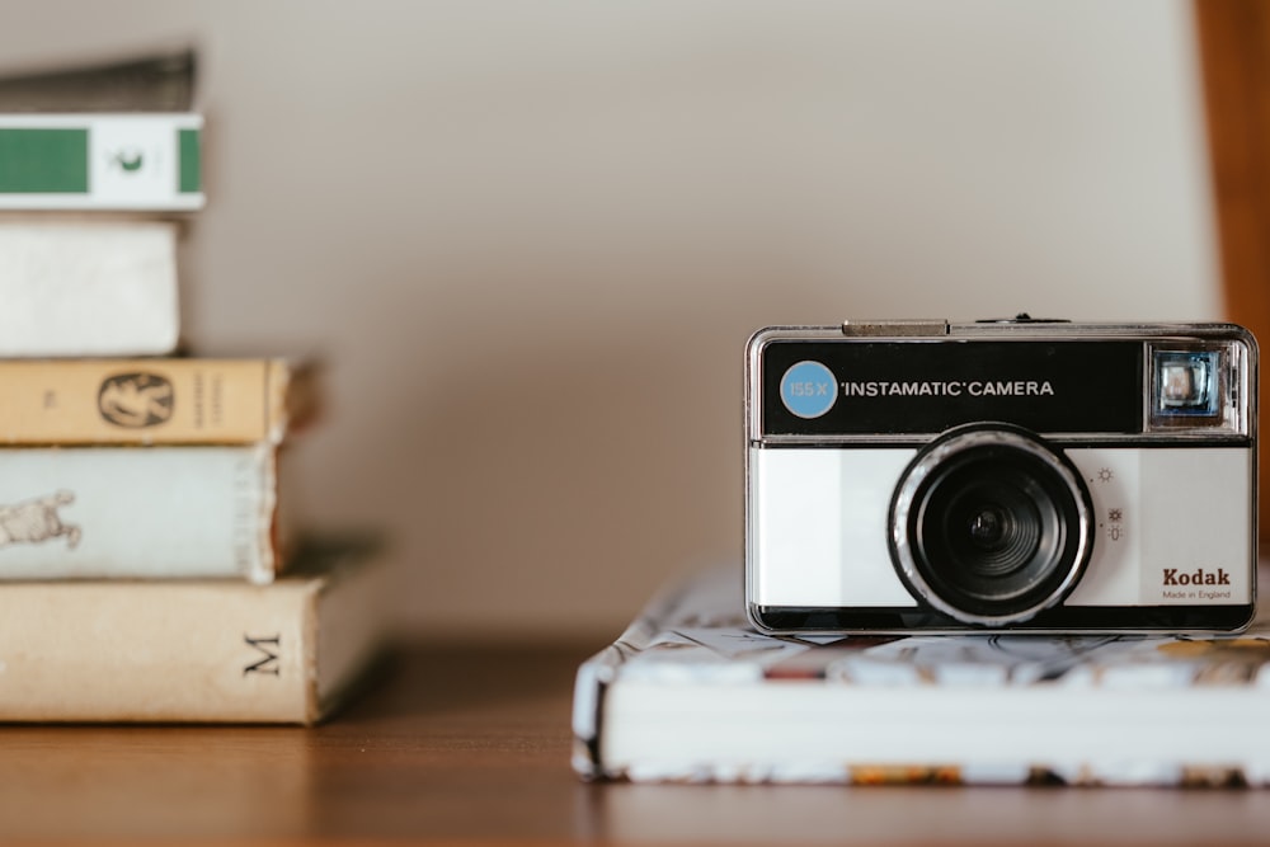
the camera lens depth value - 17 inches
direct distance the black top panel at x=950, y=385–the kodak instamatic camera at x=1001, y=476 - 1 inch
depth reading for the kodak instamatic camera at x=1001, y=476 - 16 inches
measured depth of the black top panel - 16 inches
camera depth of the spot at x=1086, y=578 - 16 inches
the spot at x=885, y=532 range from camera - 16 inches
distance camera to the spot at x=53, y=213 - 17 inches
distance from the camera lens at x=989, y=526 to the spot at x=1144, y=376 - 2 inches
